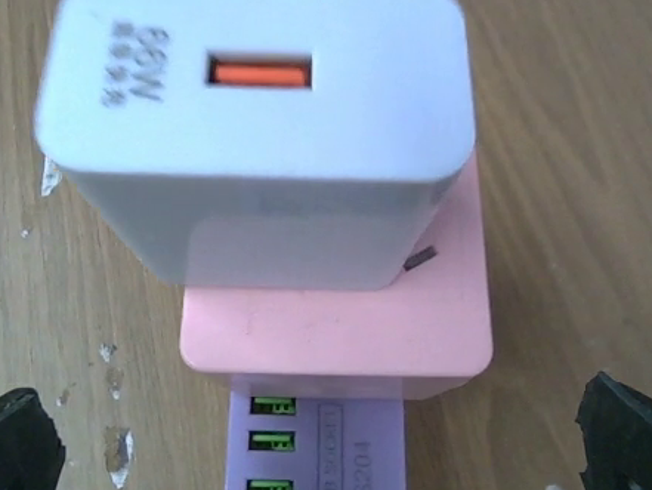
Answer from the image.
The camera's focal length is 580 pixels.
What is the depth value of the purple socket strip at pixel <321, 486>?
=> About 5.9 inches from the camera.
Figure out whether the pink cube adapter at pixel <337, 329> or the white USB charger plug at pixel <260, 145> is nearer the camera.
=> Looks like the white USB charger plug.
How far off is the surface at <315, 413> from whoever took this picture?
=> Depth: 6.1 inches.
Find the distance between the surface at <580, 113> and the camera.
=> The surface at <580, 113> sits about 9.1 inches away.
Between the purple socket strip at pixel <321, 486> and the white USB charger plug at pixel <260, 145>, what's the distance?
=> The distance is about 4.4 inches.
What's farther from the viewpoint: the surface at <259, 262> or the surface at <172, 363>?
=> The surface at <172, 363> is further away.
